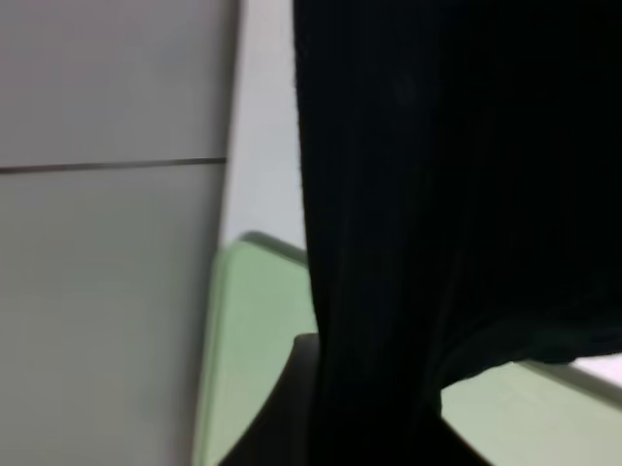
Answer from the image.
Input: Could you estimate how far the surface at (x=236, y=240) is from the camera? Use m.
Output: 0.513
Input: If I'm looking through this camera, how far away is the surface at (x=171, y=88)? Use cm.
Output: 48.9
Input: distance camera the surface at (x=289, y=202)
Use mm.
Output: 471
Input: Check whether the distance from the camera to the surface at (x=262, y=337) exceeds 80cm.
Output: no
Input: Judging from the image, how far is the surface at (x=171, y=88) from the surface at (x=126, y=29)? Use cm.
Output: 6.2
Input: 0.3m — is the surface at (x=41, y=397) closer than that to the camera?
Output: no
